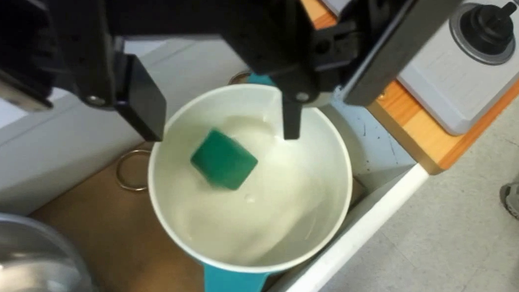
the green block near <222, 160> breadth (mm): 41
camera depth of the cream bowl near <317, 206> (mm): 259
